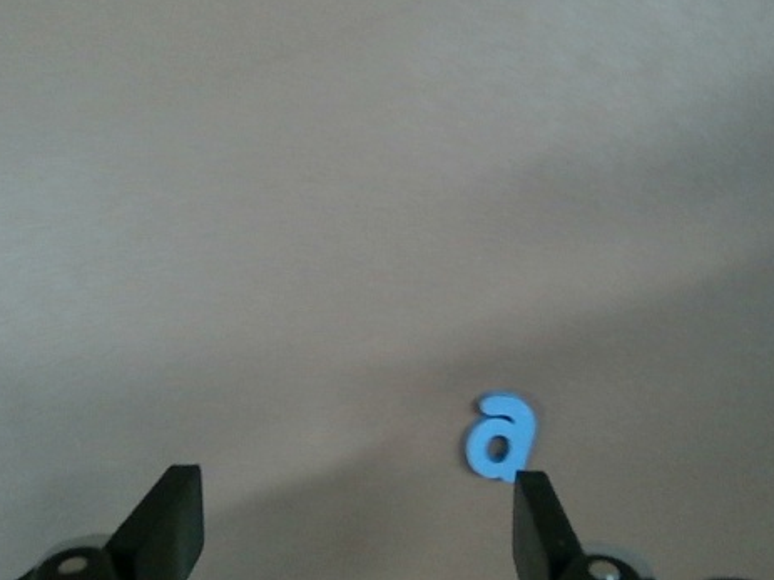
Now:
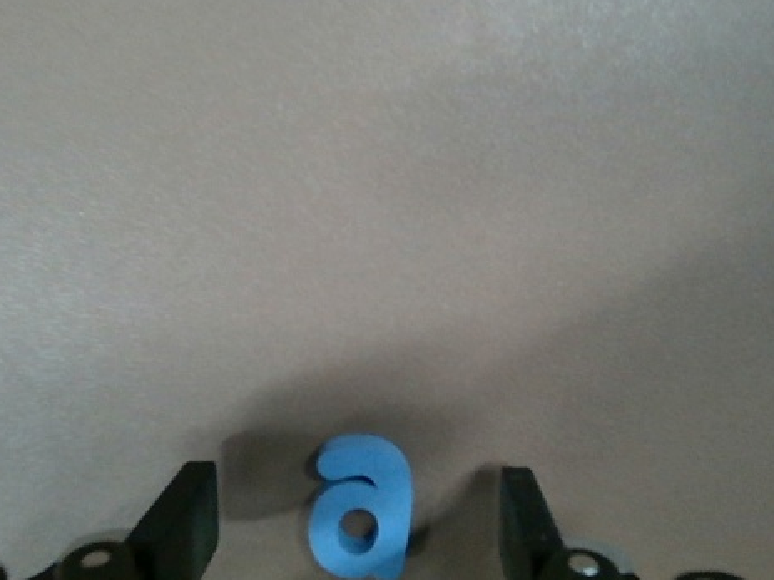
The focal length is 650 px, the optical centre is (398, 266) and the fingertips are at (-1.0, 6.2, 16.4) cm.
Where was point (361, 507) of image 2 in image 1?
[502, 435]
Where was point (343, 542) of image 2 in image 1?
[487, 454]
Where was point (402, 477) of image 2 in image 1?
[530, 421]
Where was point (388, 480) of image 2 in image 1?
[522, 421]
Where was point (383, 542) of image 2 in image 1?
[513, 458]
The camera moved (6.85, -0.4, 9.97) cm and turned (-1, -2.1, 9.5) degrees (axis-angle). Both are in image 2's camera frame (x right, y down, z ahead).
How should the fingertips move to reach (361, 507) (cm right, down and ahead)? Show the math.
In image 1: (502, 435)
Lens distortion: small
Corrected for the turn = (502, 435) rotated by (1, 2.1, -9.5) degrees = (552, 403)
Disparity in x = 552 - 361 = 191 px
Pixels from centre = 552 - 398 = 154 px
Depth = (focal length · move right - pixels from centre · move ahead) / disparity = (650 · 6.85 - 154 · 9.97) / 191 = (4452.5 - 1535.38) / 191 = 2917.12 / 191 = 15.3 cm
Right of the camera = (x - centre x) · depth / focal length = (361 - 398) · 15.3 / 650 = -0.9 cm
Down from the camera = (y - centre y) · depth / focal length = (507 - 266) · 15.3 / 650 = 5.7 cm
Offset = (right, down, depth) - fingertips = (-0.9, 5.7, 15.3) - (-1.0, 6.2, 16.4) = (0.1, -0.5, -1.1) cm
Would the fingertips close on that exact spot? yes
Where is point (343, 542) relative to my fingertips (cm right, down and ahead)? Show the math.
In image 1: (487, 454)
Lens distortion: small
Corrected for the turn = (487, 454) rotated by (1, 2.1, -9.5) degrees = (540, 424)
Disparity in x = 540 - 343 = 197 px
Pixels from centre = 540 - 398 = 142 px
Depth = (focal length · move right - pixels from centre · move ahead) / disparity = (650 · 6.85 - 142 · 9.97) / 197 = (4452.5 - 1415.74) / 197 = 3036.76 / 197 = 15.4 cm
Right of the camera = (x - centre x) · depth / focal length = (343 - 398) · 15.4 / 650 = -1.3 cm
Down from the camera = (y - centre y) · depth / focal length = (542 - 266) · 15.4 / 650 = 6.5 cm
Offset = (right, down, depth) - fingertips = (-1.3, 6.5, 15.4) - (-1.0, 6.2, 16.4) = (-0.3, 0.3, -1.0) cm
Would the fingertips close on that exact spot? yes
